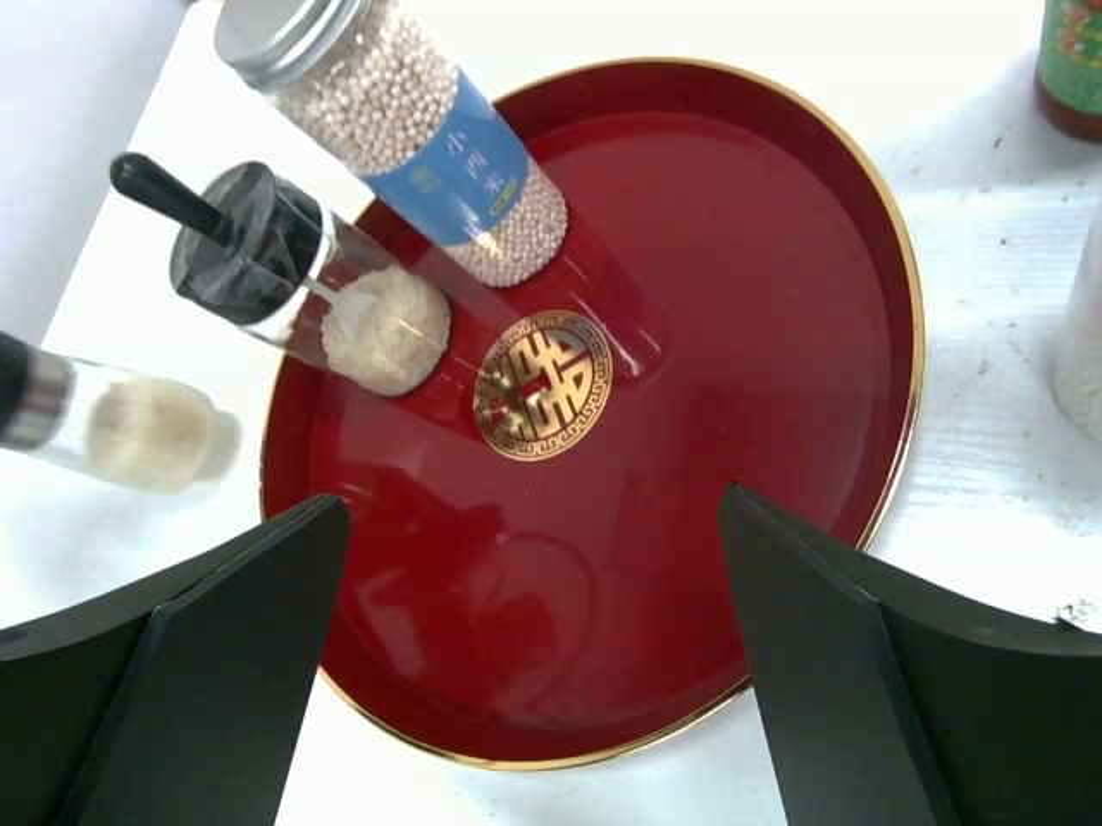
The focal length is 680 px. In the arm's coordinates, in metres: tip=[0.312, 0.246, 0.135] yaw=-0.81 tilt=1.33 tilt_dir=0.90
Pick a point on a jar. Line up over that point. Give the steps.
Jar: at (350, 67)
Where the gripper would land: (697, 585)
Gap right in the image ≈ -0.052 m
Gap up in the image ≈ 0.147 m
Image right, in the arm's axes = (cos(yaw), sin(yaw)) = (cos(-0.81), sin(-0.81)) = (0.689, -0.724)
Image up, in the arm's axes = (-sin(yaw), cos(yaw)) = (0.724, 0.689)
Move = gap right × image right + gap up × image up = -0.052 × (0.689, -0.724) + 0.147 × (0.724, 0.689) = (0.071, 0.139) m
Goal = tip + move = (0.312, 0.246) + (0.071, 0.139) = (0.383, 0.385) m
Distance to move = √(0.071² + 0.139²) = 0.156 m
Lined up already (within 0.02 m)? 0.156 ≥ 0.02, so no
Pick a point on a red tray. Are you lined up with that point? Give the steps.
Red tray: at (534, 618)
Where the gripper would land: (697, 585)
Gap right in the image ≈ -0.067 m
Gap up in the image ≈ -0.005 m
Image right, in the arm's axes = (cos(yaw), sin(yaw)) = (cos(-0.81), sin(-0.81)) = (0.689, -0.724)
Image up, in the arm's axes = (-sin(yaw), cos(yaw)) = (0.724, 0.689)
Move = gap right × image right + gap up × image up = -0.067 × (0.689, -0.724) + (-0.005) × (0.724, 0.689) = (-0.050, 0.045) m
Goal = tip + move = (0.312, 0.246) + (-0.050, 0.045) = (0.262, 0.291) m
Distance to move = √((-0.050)² + 0.045²) = 0.067 m
Lined up (within 0.02 m)? 0.067 ≥ 0.02, so no
